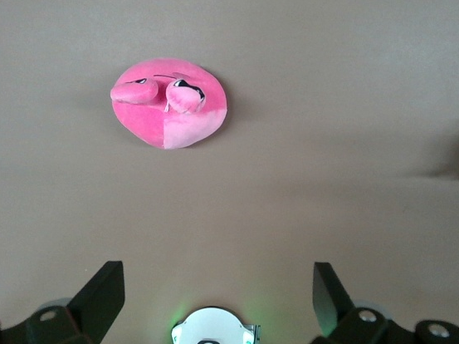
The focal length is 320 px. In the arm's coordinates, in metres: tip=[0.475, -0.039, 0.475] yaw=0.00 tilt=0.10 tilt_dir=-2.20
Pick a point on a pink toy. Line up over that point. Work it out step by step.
Pink toy: pixel (168, 101)
Spot straight below the gripper: (247, 153)
Gap right in the picture ~ -0.100 m
Gap up in the picture ~ 0.098 m
Picture right, in the arm's axes = (cos(yaw), sin(yaw)) = (cos(0.00), sin(0.00)) = (1.000, 0.000)
Picture up, in the arm's axes = (-sin(yaw), cos(yaw)) = (0.000, 1.000)
Move = gap right * picture right + gap up * picture up = -0.100 * (1.000, 0.000) + 0.098 * (0.000, 1.000) = (-0.100, 0.098) m
Goal = tip + move = (0.475, -0.039) + (-0.100, 0.098) = (0.375, 0.059) m
Length of the move = sqrt((-0.100)**2 + 0.098**2) = 0.140 m
Lined up before the move (within 0.02 m)? 0.140 >= 0.02, so no
